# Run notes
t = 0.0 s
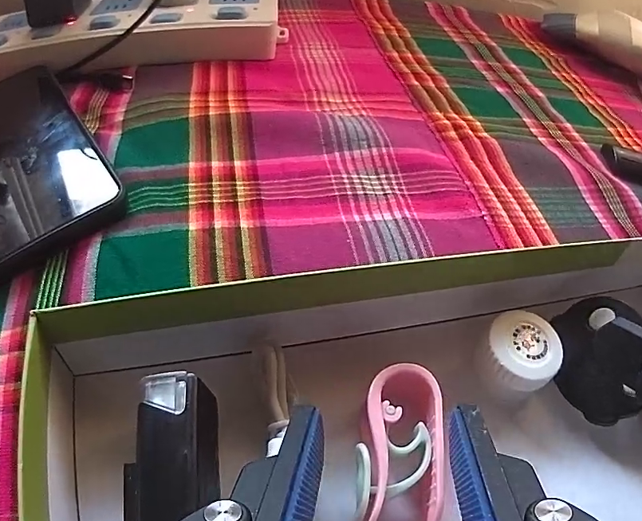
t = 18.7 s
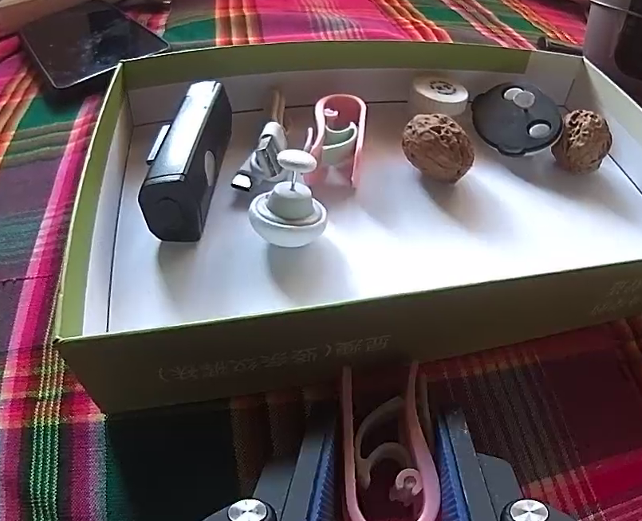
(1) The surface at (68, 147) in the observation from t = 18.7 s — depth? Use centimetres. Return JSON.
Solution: {"value_cm": 20.9}
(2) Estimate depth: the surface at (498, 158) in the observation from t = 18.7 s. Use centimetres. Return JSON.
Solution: {"value_cm": 21.2}
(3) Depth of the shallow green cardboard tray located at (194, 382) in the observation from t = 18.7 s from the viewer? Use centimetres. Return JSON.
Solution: {"value_cm": 11.9}
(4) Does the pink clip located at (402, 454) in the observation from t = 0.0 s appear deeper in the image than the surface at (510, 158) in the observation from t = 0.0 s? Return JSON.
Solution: {"value": false}
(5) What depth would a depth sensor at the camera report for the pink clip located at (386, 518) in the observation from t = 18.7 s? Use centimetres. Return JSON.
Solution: {"value_cm": 10.9}
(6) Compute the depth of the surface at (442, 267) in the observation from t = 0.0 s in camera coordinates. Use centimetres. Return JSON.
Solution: {"value_cm": 14.5}
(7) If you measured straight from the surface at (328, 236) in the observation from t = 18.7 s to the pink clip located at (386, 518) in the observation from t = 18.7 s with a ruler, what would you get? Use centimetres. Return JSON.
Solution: {"value_cm": 9.7}
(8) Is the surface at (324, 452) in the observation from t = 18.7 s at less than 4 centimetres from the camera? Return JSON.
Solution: {"value": false}
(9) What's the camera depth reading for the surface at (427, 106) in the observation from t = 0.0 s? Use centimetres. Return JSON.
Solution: {"value_cm": 27.1}
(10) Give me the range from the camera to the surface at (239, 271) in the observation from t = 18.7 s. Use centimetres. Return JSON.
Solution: {"value_cm": 16.0}
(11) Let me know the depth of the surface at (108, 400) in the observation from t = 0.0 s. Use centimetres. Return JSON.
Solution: {"value_cm": 13.9}
